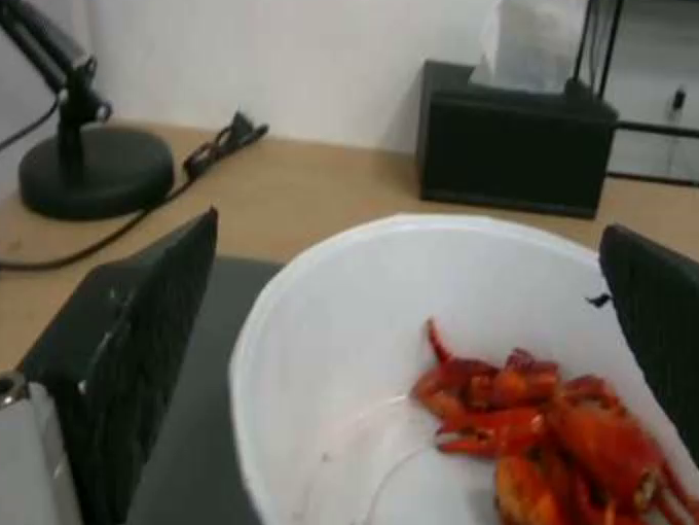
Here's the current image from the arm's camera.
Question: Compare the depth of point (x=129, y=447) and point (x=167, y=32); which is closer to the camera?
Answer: point (x=129, y=447)

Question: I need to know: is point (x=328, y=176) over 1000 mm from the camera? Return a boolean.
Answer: false

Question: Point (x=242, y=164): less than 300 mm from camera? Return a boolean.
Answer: false

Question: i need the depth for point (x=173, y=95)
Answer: 665 mm

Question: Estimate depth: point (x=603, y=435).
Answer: 251 mm

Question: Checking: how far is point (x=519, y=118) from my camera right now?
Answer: 513 mm

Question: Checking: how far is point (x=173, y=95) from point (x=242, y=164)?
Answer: 144 mm

